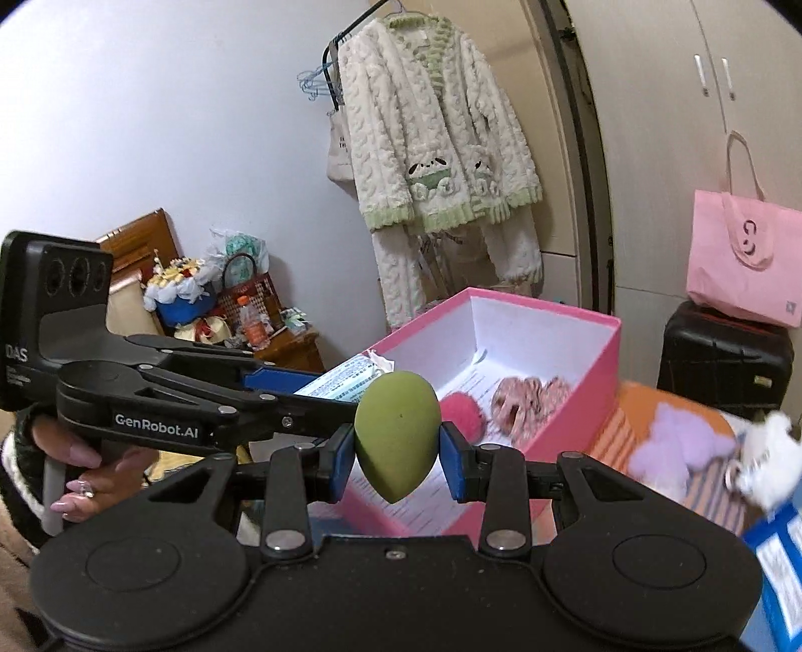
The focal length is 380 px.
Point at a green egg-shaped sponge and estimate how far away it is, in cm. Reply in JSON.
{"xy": [396, 424], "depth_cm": 13.7}
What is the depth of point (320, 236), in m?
1.45
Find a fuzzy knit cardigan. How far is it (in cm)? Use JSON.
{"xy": [441, 157], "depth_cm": 86.7}
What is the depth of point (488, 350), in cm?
48.7
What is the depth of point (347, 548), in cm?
5.5
